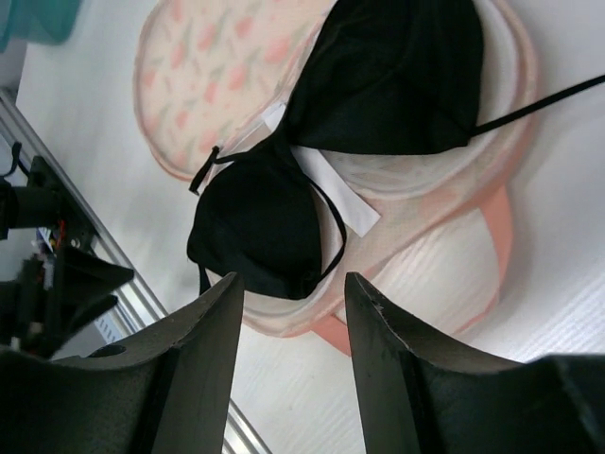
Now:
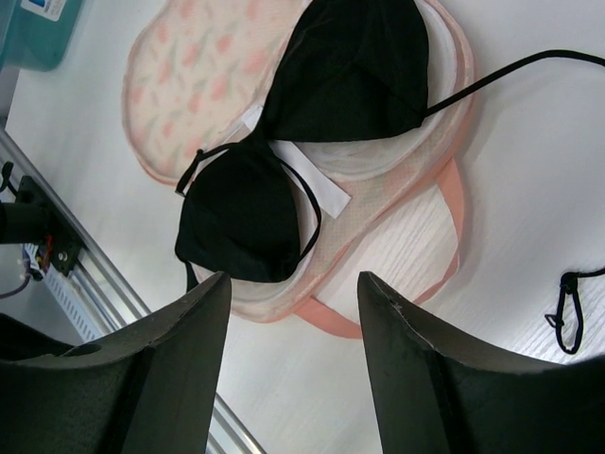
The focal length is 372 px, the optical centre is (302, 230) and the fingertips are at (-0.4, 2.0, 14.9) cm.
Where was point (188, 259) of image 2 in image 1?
[201, 263]
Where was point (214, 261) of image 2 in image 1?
[228, 272]
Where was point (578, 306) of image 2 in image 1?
out of view
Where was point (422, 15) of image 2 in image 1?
[478, 14]
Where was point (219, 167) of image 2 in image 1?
[235, 173]
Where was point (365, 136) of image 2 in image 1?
[401, 152]
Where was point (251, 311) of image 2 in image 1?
[267, 325]
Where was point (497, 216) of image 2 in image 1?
[549, 251]
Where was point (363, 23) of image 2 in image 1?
[409, 23]
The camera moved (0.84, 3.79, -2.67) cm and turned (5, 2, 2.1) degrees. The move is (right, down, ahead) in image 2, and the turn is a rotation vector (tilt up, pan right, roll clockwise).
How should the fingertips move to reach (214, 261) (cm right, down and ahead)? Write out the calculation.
Match in image 1: (228, 272)
Lens distortion: small
With the camera's turn undone = (228, 272) rotated by (-5, -2, -2.1) degrees = (215, 309)
Parallax in y = 309 - 261 = 48 px
Pixels from centre = 309 - 230 = 79 px
Depth = (focal length · move down - pixels from centre · move ahead) / parallax = (372 · 3.79 - 79 · (-2.67)) / 48 = (1409.88 - (-210.93)) / 48 = 1620.81 / 48 = 33.8 cm
Right of the camera = (x - centre x) · depth / focal length = (214 - 302) · 33.8 / 372 = -8.0 cm
Down from the camera = (y - centre y) · depth / focal length = (261 - 230) · 33.8 / 372 = 2.8 cm
Offset = (right, down, depth) - fingertips = (-8.0, 2.8, 33.8) - (-0.4, 2.0, 14.9) = (-7.6, 0.8, 18.9) cm
Would the fingertips close on that exact spot? no
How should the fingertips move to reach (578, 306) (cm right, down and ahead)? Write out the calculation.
Match in image 1: out of view, so can't triangulate
Depth ≈ 23.3 cm
Right of the camera ≈ 17.6 cm
Down from the camera ≈ 4.9 cm
Offset = (right, down, depth) - fingertips = (17.6, 4.9, 23.3) - (-0.4, 2.0, 14.9) = (18.0, 2.9, 8.4) cm
Would the fingertips close on that exact spot? no
